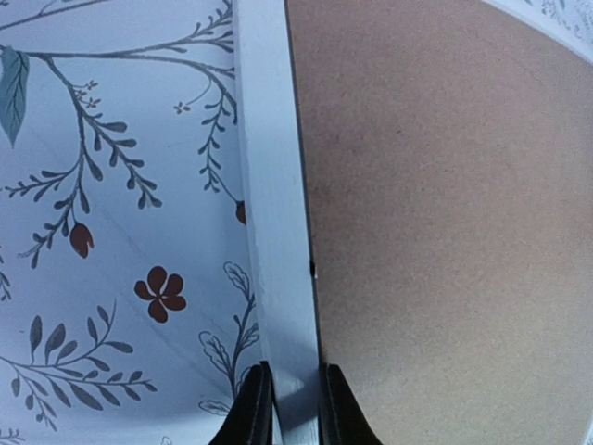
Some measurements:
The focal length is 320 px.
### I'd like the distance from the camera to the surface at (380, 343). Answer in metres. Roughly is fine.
Close to 0.10 metres.

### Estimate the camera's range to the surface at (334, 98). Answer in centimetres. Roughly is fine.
Maybe 10 centimetres.

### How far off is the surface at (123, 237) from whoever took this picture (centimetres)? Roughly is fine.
I'd say 9 centimetres.

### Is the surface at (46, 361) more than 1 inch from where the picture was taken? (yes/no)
Yes.

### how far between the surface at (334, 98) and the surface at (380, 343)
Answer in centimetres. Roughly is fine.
About 8 centimetres, straight-line.

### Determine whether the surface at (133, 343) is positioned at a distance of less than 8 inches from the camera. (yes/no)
Yes.

